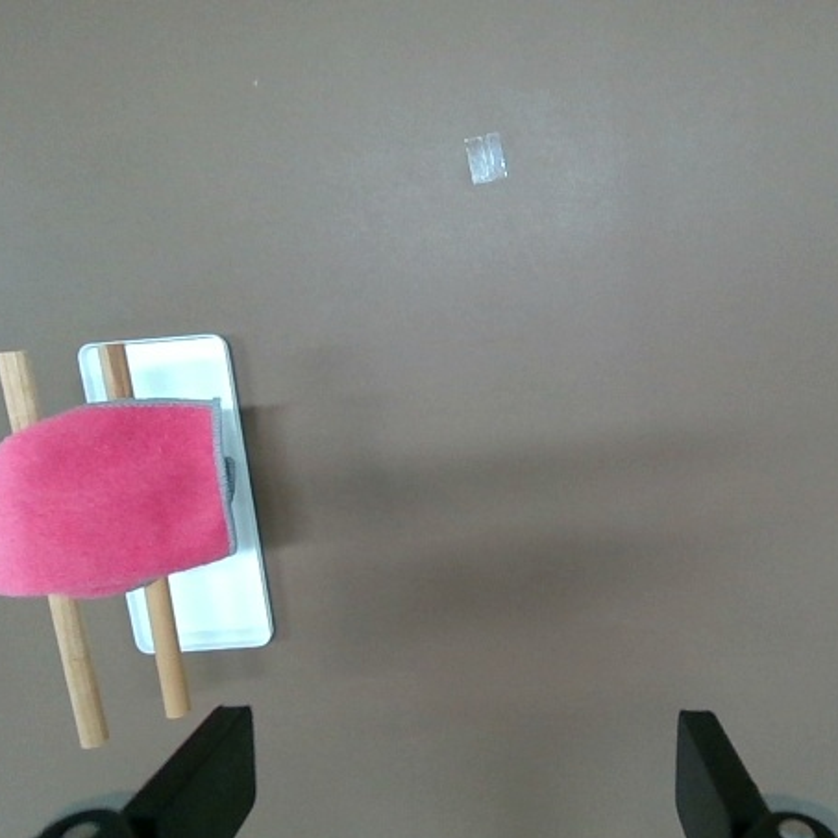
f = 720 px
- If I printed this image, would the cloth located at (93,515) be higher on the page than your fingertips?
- yes
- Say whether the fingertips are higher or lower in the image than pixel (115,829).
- higher
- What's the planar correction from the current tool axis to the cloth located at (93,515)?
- 20.8 cm to the left, 1.2 cm up
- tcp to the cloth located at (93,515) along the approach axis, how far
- 20.5 cm
